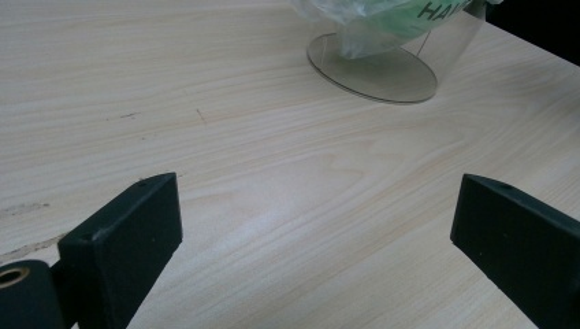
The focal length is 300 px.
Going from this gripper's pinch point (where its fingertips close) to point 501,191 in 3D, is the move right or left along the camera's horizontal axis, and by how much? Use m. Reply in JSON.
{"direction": "right", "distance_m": 0.047}

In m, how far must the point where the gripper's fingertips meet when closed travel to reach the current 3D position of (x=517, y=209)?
0.062

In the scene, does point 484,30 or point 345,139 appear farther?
point 484,30

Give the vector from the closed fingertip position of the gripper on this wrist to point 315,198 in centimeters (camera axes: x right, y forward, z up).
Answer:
(0.6, 6.7, -1.3)

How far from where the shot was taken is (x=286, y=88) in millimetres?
257

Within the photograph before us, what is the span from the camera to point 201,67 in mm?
256

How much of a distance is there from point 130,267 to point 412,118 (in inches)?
9.75

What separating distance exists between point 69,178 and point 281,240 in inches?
4.72

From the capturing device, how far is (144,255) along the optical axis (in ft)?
0.231

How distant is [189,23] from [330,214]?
0.257 m

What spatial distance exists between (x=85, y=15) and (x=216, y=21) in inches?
4.93

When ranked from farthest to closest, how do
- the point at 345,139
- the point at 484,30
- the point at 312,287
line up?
the point at 484,30 > the point at 345,139 > the point at 312,287

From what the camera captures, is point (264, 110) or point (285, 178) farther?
point (264, 110)

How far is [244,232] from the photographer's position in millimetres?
156

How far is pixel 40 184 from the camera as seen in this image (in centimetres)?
15.5

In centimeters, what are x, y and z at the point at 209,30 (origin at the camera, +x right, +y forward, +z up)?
(-8.3, 30.6, 13.8)

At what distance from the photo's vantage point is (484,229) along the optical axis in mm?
83

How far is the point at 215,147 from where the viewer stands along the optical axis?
0.194 meters

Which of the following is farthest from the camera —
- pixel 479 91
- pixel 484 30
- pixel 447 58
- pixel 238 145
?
pixel 484 30

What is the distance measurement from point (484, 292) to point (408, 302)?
0.046m

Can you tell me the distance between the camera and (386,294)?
0.480 ft

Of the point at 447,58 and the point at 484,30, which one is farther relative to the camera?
the point at 484,30

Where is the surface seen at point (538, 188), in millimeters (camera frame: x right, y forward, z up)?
(188, 223, -18)

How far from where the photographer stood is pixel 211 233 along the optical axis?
0.152 metres

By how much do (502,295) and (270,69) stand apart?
0.236 meters

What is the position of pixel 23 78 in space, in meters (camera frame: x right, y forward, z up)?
(-0.189, 0.209, 0.061)

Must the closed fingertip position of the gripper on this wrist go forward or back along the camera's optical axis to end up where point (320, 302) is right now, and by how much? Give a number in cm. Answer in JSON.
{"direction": "forward", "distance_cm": 2.5}
